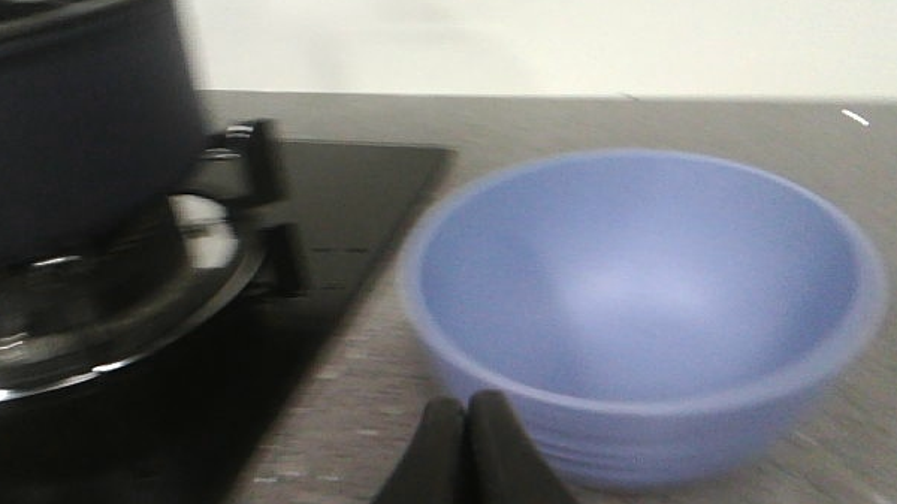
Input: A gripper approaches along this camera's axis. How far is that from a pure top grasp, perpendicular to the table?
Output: approx. 57 deg
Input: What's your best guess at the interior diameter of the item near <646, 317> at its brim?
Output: approx. 5.6 in
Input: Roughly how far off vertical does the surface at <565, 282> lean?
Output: approx. 22 deg
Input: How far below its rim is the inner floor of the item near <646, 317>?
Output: approx. 2.5 in
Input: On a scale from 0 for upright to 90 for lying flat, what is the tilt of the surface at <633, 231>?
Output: approx. 17 deg
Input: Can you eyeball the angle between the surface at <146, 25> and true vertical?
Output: approx. 11 deg
